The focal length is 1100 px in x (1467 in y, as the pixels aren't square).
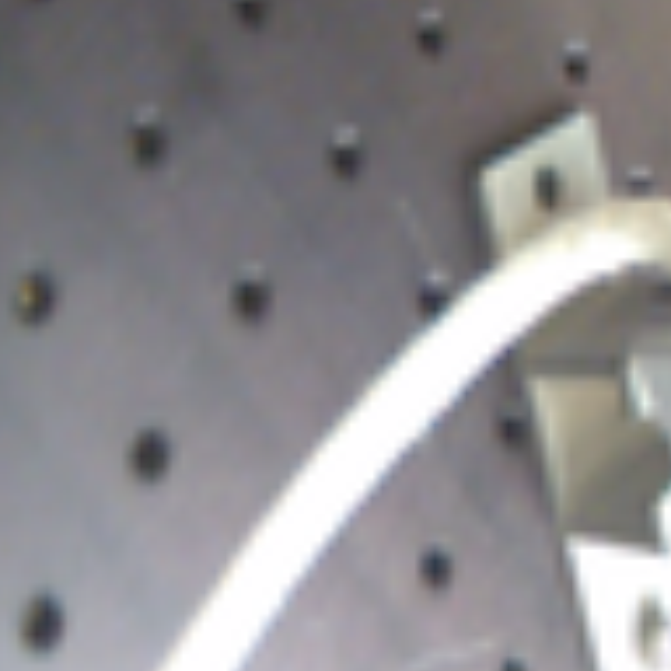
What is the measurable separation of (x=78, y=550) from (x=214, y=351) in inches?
1.23

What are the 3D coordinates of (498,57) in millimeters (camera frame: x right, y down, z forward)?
(30, -39, 199)

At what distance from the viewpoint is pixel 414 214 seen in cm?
18.8

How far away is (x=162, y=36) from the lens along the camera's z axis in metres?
0.165

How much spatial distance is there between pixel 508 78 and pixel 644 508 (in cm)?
6.4

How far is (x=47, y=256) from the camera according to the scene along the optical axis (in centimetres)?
15.5

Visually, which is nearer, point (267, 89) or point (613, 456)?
point (267, 89)

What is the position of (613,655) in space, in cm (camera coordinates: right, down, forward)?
(5.4, 4.7, 20.7)

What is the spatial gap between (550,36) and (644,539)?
0.074 m

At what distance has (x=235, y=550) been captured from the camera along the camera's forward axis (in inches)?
6.69

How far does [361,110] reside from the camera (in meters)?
0.183

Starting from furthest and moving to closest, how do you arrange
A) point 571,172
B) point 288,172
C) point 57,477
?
1. point 571,172
2. point 288,172
3. point 57,477

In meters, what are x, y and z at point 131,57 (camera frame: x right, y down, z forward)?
(-0.031, -0.031, 0.162)

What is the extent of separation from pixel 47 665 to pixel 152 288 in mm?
44

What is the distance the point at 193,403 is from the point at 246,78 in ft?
0.128

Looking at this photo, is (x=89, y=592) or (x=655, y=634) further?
(x=655, y=634)

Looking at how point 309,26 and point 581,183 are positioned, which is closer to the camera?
point 309,26

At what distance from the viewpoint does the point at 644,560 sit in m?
0.214

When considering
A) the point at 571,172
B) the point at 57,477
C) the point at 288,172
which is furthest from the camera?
the point at 571,172

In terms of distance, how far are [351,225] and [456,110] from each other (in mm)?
27

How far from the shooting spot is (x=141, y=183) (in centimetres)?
16.3

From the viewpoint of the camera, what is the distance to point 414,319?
0.188m

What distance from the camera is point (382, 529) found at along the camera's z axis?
18.4 centimetres
